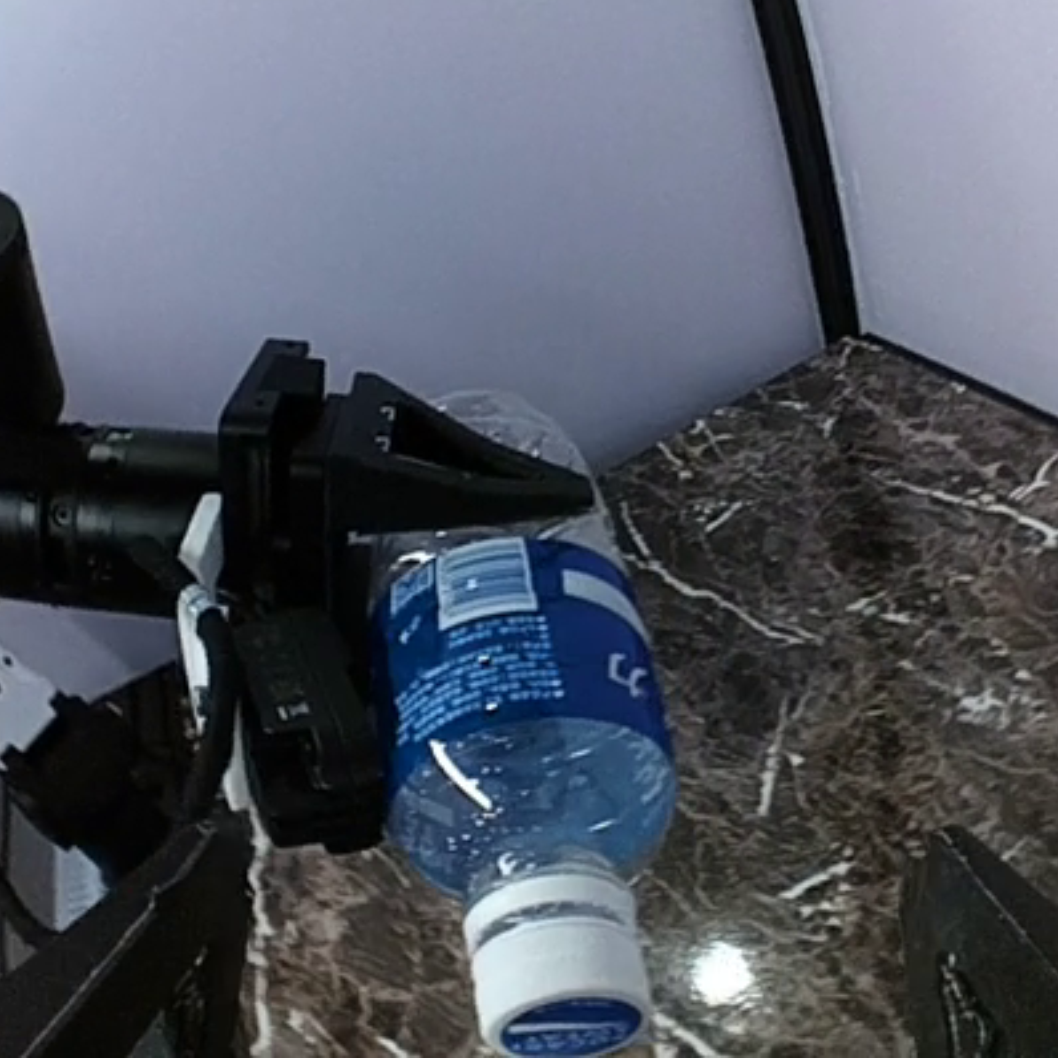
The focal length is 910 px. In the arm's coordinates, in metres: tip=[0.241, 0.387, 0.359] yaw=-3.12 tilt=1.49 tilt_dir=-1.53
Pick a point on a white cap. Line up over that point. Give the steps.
White cap: at (562, 979)
Where the gripper would land: below the picture
Gap right in the picture ≈ -0.016 m
Gap up in the picture ≈ 0.011 m
Picture right, in the arm's axes = (cos(yaw), sin(yaw)) = (cos(-3.12), sin(-3.12)) = (-1.000, -0.022)
Picture up, in the arm's axes = (-sin(yaw), cos(yaw)) = (0.022, -1.000)
Move = gap right · picture right + gap up · picture up = -0.016 · (-1.000, -0.022) + 0.011 · (0.022, -1.000) = (0.016, -0.011) m
New position = tip + move = (0.241, 0.387) + (0.016, -0.011) = (0.257, 0.376) m
Distance to move = √(0.016² + (-0.011)²) = 0.019 m
Lined up before the move (within 0.02 m)? 0.019 < 0.02, so yes
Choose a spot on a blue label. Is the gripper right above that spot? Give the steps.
Blue label: at (503, 631)
Where the gripper would land: below the picture
Gap right in the picture ≈ -0.025 m
Gap up in the picture ≈ 0.085 m
Picture right, in the arm's axes = (cos(yaw), sin(yaw)) = (cos(-3.12), sin(-3.12)) = (-1.000, -0.022)
Picture up, in the arm's axes = (-sin(yaw), cos(yaw)) = (0.022, -1.000)
Move = gap right · picture right + gap up · picture up = -0.025 · (-1.000, -0.022) + 0.085 · (0.022, -1.000) = (0.027, -0.084) m
New position = tip + move = (0.241, 0.387) + (0.027, -0.084) = (0.268, 0.303) m
Distance to move = √(0.027² + (-0.084)²) = 0.088 m
Lined up (within 0.02 m)? 0.088 ≥ 0.02, so no
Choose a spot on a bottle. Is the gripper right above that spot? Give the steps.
Bottle: at (532, 785)
Where the gripper would land: below the picture
Gap right in the picture ≈ -0.022 m
Gap up in the picture ≈ 0.051 m
Picture right, in the arm's axes = (cos(yaw), sin(yaw)) = (cos(-3.12), sin(-3.12)) = (-1.000, -0.022)
Picture up, in the arm's axes = (-sin(yaw), cos(yaw)) = (0.022, -1.000)
Move = gap right · picture right + gap up · picture up = -0.022 · (-1.000, -0.022) + 0.051 · (0.022, -1.000) = (0.023, -0.051) m
New position = tip + move = (0.241, 0.387) + (0.023, -0.051) = (0.264, 0.336) m
Distance to move = √(0.023² + (-0.051)²) = 0.056 m
Lined up (within 0.02 m)? 0.056 ≥ 0.02, so no
